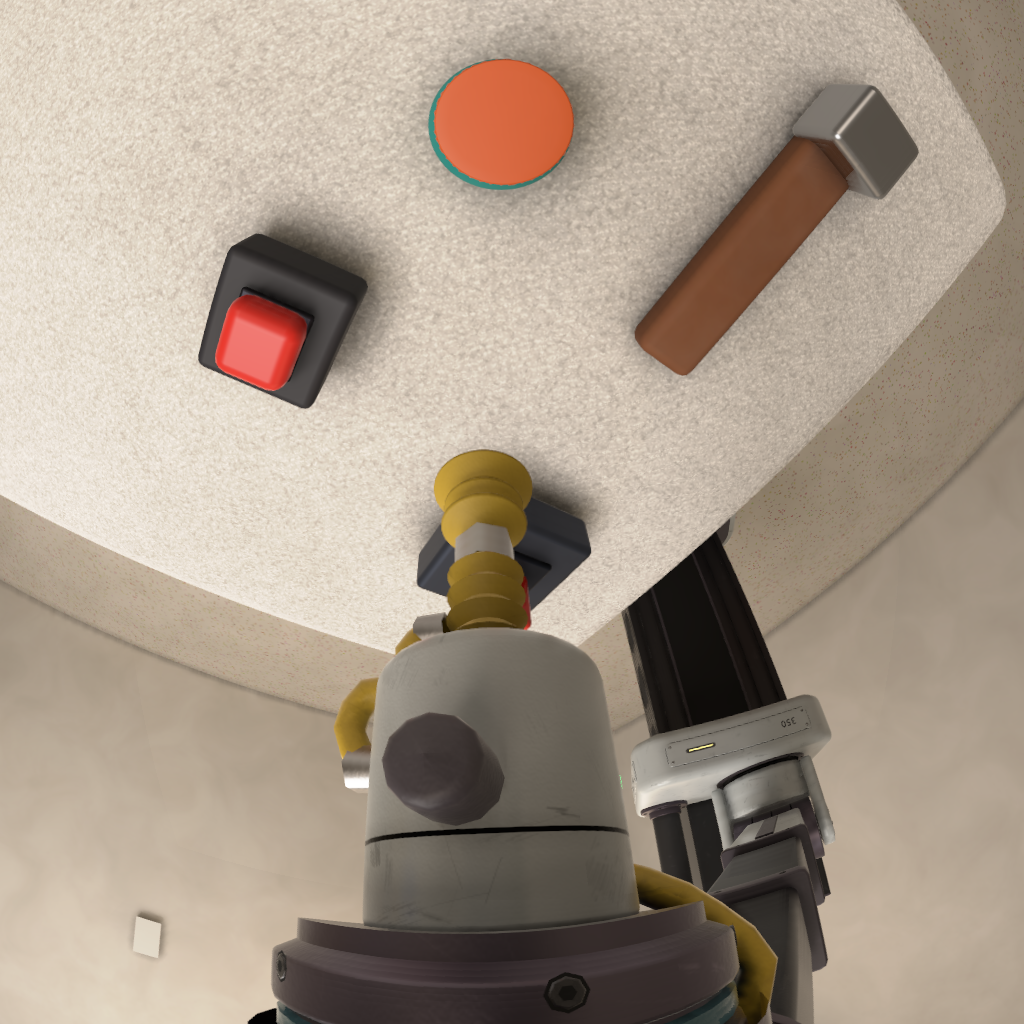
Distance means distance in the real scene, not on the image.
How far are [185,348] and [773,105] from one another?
1.684 feet

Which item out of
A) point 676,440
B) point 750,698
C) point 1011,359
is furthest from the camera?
point 1011,359

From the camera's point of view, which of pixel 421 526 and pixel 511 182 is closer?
pixel 511 182

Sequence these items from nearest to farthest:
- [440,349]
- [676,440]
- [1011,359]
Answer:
1. [440,349]
2. [676,440]
3. [1011,359]

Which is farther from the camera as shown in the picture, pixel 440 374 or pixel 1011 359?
pixel 1011 359

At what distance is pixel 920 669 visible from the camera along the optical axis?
1500 mm

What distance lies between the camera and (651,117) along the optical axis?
0.844 ft

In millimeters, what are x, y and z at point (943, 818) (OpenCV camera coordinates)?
(1672, 1188, 1119)

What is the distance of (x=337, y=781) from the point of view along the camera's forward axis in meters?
2.310

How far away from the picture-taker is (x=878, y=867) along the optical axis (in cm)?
124.4

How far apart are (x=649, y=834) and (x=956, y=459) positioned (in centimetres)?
252.8

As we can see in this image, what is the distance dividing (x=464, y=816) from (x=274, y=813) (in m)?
2.732

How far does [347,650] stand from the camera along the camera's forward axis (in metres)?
2.114

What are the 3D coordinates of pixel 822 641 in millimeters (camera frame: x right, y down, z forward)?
(1492, 622, 1995)

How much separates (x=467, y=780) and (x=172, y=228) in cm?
42.6

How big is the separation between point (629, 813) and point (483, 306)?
10.003ft

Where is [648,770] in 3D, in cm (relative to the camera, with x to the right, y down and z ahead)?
(21.4, 40.6, 68.3)

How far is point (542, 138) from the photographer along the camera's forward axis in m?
0.202

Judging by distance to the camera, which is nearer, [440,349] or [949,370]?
[440,349]

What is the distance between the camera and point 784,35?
198 mm

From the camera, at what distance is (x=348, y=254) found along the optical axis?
1.038 ft

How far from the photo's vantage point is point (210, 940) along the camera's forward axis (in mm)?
1336

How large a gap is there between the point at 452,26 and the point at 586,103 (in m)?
0.106
